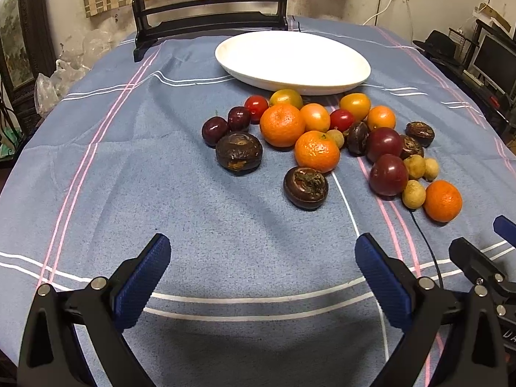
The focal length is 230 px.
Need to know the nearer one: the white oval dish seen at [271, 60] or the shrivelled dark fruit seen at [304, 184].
Looks like the shrivelled dark fruit.

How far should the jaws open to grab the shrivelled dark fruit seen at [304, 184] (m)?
0.037 meters wide.

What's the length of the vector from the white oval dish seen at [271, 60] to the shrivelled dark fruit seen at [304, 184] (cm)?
Around 27.3 centimeters.

